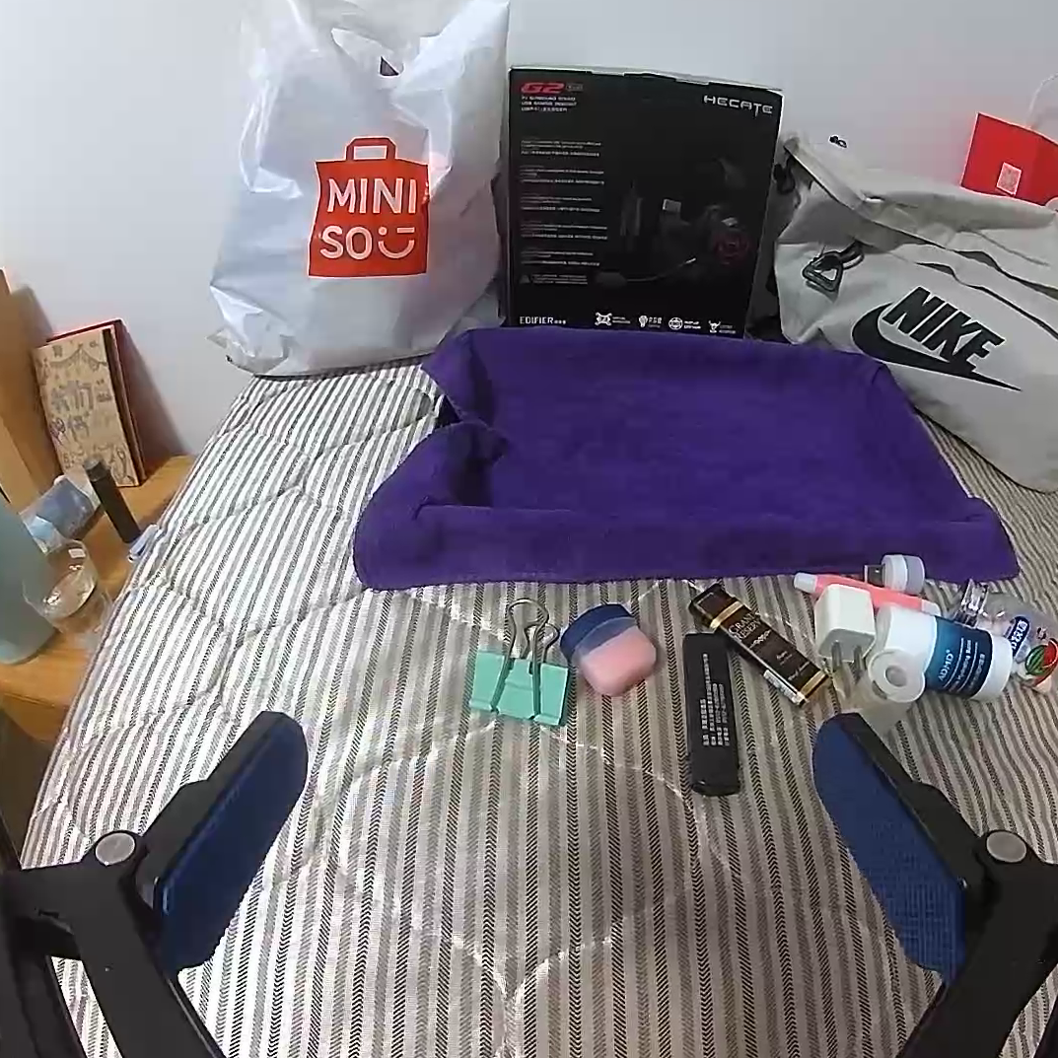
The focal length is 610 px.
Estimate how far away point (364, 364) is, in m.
0.459
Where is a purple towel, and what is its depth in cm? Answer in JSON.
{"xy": [579, 458], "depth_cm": 37.8}
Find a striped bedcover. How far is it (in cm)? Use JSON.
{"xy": [502, 929], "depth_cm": 19.1}
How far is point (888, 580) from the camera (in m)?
0.298
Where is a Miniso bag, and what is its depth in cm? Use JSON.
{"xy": [360, 244], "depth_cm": 36.8}
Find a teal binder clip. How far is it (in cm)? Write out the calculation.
Location: (513, 688)
Edges: (480, 649), (565, 667)
Size in the image = √((565 − 480)² + (667 − 649)²) = 87 px
True size ≈ 3.8 cm
Depth = focal length × true size / size in the image = 610 × 3.8 / 87 = 26.6 cm
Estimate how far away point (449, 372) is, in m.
0.391
